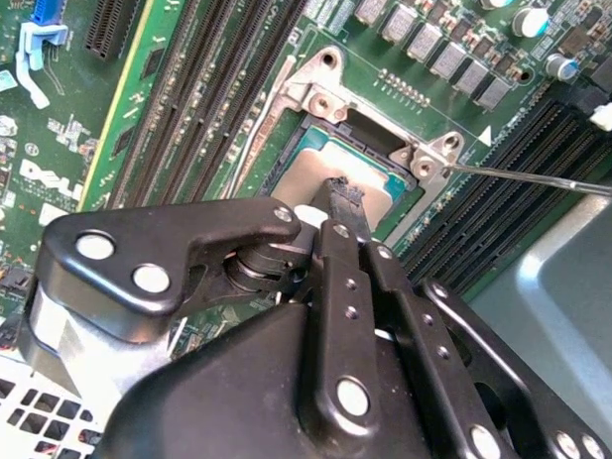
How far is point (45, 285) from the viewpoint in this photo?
0.066 metres

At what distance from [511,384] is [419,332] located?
30mm

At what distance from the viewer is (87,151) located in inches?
6.01

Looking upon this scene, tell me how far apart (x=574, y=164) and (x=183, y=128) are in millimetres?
149

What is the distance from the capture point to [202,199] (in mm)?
162

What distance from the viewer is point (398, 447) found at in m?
0.065

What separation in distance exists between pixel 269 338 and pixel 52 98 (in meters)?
0.130

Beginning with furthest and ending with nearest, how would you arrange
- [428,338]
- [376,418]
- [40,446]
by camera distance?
[40,446], [428,338], [376,418]

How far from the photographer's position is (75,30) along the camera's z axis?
130 millimetres

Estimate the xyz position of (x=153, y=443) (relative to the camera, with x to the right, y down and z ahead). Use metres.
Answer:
(-0.019, 0.026, 0.048)

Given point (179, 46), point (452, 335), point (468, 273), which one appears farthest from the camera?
point (468, 273)

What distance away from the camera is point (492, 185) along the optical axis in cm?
15.9

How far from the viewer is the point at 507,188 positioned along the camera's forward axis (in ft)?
0.513

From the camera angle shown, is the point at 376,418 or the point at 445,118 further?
the point at 445,118

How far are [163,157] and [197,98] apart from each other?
1.06 inches

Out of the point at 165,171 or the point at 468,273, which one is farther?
the point at 468,273

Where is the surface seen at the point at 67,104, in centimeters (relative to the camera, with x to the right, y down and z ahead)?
(-8.8, -4.6, 14.3)

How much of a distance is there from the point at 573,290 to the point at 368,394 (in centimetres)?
13.2

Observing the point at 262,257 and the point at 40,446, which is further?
the point at 40,446

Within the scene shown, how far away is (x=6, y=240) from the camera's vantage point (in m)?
0.175

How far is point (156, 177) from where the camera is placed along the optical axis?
0.154m

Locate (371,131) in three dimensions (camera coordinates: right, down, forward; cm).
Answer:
(2.4, -3.6, 14.5)

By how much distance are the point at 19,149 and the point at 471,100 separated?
0.173m
